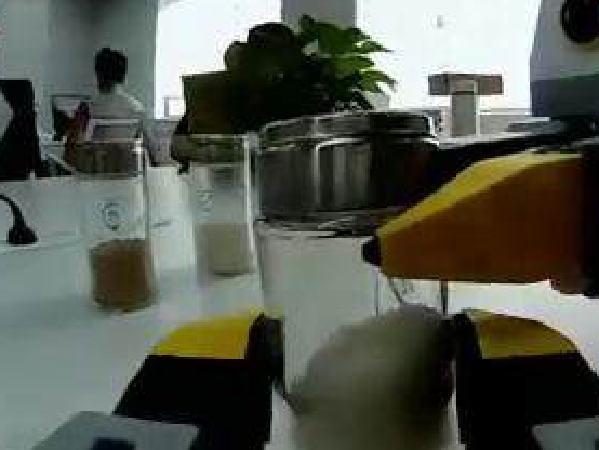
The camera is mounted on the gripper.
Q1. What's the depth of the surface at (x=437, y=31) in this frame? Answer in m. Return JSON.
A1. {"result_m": 2.31}

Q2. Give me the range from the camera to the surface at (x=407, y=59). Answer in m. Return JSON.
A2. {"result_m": 2.47}

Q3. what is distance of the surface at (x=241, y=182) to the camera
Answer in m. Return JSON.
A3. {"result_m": 0.39}

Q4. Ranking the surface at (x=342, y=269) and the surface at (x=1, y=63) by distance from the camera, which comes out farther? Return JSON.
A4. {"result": "surface at (x=1, y=63)"}

